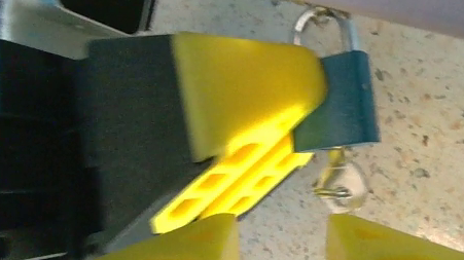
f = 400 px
Is the small dark teal padlock higher or lower than the gripper's aim point in the wrist camera, and by what distance (centimeters)? -> up 2.0
How far must I translate sideways so my jaws align with the small dark teal padlock (centimeters)? -> right 1.7
How far does the arm still need to advance before the fingertips are even with the small dark teal padlock (centimeters)? -> 2.5
